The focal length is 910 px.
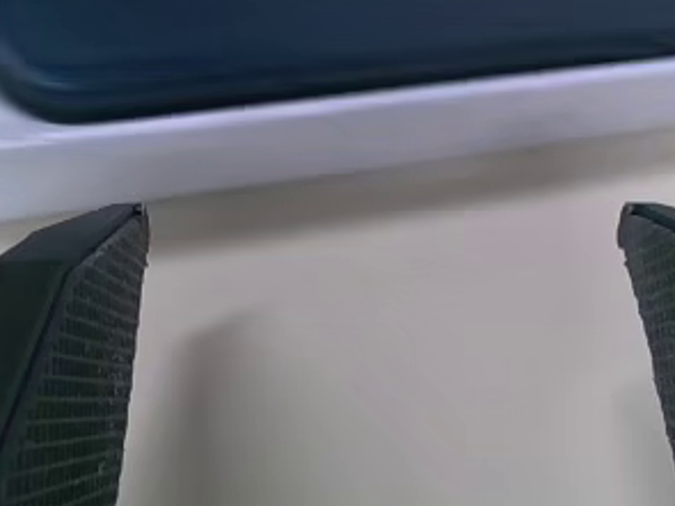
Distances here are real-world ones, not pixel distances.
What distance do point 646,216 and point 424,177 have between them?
0.164ft

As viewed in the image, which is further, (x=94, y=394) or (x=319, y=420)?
(x=319, y=420)

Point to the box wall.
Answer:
(433,133)

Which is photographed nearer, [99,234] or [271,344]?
[99,234]

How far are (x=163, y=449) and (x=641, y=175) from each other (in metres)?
0.095

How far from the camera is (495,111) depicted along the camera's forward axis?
14.0cm

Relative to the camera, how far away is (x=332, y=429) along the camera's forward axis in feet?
0.412

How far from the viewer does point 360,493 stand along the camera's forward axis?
0.122 m

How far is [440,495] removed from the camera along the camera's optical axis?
0.405ft

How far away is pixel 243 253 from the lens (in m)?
0.134

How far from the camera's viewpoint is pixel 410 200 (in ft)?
0.471

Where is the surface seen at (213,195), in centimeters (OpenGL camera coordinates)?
(-1.9, 0.9, -13.6)

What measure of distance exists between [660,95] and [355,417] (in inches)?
3.06

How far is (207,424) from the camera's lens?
122mm

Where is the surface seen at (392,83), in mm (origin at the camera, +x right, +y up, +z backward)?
(8, 25, -132)

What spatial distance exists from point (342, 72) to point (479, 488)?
6.0 cm

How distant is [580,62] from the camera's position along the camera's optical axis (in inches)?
5.68
